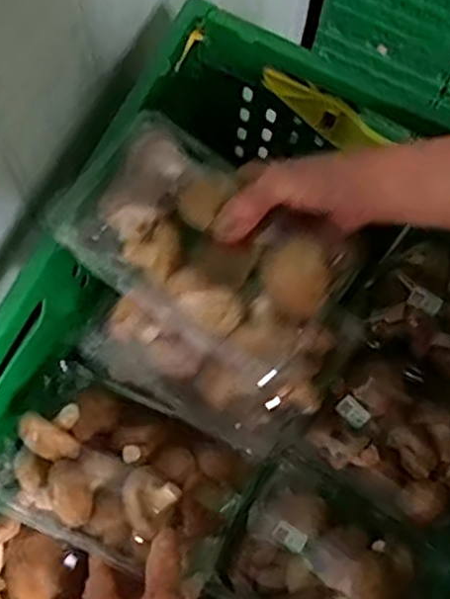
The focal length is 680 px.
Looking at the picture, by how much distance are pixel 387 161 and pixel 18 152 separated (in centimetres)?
22.7

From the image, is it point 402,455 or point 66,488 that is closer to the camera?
point 66,488

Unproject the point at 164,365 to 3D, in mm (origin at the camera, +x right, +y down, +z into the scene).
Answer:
(-43, 48, 481)

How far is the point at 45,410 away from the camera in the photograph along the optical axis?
1.698 feet

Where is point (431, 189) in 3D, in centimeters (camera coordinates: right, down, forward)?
(12.1, -6.4, 40.9)

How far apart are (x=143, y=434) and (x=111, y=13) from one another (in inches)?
11.17

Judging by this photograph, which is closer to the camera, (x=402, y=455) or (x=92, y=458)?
(x=92, y=458)

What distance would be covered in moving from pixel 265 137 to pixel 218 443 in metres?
0.26

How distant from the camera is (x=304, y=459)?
53.8cm

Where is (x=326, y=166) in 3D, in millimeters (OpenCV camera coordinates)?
(62, -80, 426)

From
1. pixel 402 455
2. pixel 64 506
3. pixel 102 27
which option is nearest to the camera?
pixel 64 506

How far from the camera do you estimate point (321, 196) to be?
434 mm

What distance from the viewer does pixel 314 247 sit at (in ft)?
1.44

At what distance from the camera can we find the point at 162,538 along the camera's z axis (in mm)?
415

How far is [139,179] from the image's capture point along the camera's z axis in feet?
1.41

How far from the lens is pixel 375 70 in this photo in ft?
3.10

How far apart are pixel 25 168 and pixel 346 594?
1.235 ft

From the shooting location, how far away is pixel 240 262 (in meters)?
0.42

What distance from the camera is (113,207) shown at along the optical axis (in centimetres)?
41.9

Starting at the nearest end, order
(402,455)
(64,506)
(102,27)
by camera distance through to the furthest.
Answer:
(64,506), (102,27), (402,455)

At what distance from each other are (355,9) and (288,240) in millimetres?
577

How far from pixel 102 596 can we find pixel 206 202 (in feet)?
0.81

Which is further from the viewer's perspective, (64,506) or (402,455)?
(402,455)
